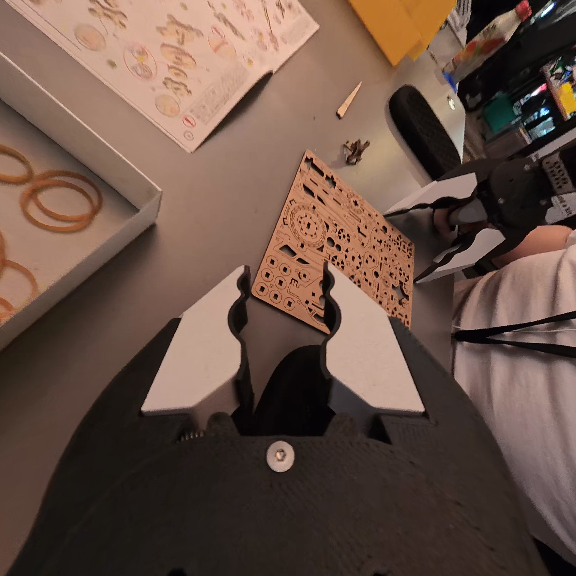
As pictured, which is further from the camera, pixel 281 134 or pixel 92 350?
pixel 281 134

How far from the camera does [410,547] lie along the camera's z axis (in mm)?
39

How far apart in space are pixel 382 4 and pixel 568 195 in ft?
2.001

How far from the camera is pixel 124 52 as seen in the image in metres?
0.157

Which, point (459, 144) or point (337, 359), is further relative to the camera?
point (459, 144)

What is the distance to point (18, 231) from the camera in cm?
11.3

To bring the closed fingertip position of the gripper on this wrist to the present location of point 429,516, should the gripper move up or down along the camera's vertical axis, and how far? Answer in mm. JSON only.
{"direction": "down", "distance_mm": 54}

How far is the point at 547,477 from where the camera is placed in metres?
0.209

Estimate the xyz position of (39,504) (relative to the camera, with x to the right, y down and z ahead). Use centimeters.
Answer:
(-10.0, 8.7, 9.7)

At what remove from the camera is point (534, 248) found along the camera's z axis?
1.180 feet

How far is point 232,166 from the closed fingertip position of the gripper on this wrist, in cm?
9.8

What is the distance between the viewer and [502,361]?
267 mm

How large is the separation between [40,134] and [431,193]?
0.324 m

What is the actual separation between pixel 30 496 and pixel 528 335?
406 mm

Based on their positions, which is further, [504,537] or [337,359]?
[337,359]

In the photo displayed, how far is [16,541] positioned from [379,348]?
0.507 feet

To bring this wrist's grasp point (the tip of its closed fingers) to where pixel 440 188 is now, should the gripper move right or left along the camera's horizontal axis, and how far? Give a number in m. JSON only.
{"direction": "right", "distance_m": 0.170}

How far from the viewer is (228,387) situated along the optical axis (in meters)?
0.069

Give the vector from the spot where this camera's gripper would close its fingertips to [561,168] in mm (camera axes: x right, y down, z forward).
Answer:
(261, -99, 78)

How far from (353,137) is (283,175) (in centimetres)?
14.6

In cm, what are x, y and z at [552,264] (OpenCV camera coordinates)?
(32.4, -2.9, 29.6)

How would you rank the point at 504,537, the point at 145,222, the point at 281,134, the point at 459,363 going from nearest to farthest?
the point at 504,537 < the point at 145,222 < the point at 281,134 < the point at 459,363

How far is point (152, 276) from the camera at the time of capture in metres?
0.140

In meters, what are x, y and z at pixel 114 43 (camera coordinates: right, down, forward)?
(-0.111, -0.157, 0.155)

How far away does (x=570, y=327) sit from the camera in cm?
24.5

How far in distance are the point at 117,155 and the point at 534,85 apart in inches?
203.23

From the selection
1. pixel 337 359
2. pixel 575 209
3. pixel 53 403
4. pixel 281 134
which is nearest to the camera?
pixel 337 359
